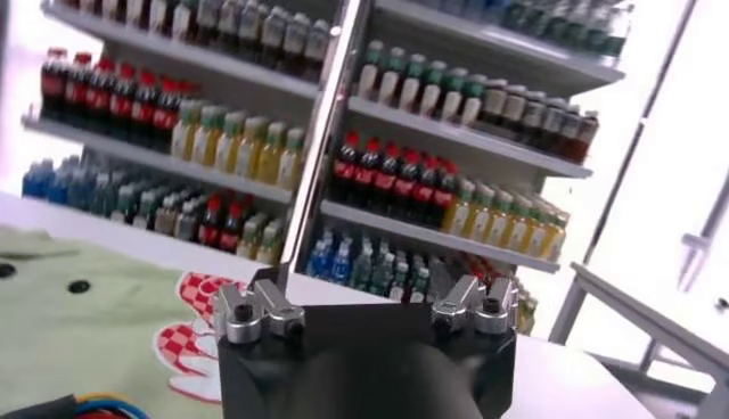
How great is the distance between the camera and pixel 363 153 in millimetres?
1305

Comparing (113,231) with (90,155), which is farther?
(90,155)

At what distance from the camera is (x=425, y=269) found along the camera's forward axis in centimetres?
138.7

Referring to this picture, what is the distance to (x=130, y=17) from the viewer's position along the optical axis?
3.975 ft

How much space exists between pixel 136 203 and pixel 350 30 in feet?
3.063

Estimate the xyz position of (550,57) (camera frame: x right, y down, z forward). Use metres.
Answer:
(0.621, -0.534, 1.280)

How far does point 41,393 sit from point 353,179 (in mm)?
1122

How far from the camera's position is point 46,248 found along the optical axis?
1.165ft

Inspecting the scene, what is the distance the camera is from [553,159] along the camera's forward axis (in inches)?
51.46

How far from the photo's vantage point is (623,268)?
2.066 meters

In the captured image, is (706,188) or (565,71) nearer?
(565,71)

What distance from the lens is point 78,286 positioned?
31.6 centimetres

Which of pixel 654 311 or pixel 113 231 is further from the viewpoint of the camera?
pixel 654 311

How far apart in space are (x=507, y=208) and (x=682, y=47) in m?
1.330

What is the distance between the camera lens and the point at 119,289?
33.2 cm

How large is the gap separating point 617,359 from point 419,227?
176.4cm

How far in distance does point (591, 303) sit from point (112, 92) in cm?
244.4

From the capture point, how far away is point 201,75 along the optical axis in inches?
59.25

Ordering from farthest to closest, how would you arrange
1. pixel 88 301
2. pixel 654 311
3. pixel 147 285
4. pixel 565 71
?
1. pixel 565 71
2. pixel 654 311
3. pixel 147 285
4. pixel 88 301

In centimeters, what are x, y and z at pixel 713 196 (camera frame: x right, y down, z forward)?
(180.5, -9.2, 196.1)

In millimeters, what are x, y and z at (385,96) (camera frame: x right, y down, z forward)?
(57, -402, 1291)

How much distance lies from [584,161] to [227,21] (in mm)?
1323

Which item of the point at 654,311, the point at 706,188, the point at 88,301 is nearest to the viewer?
the point at 88,301
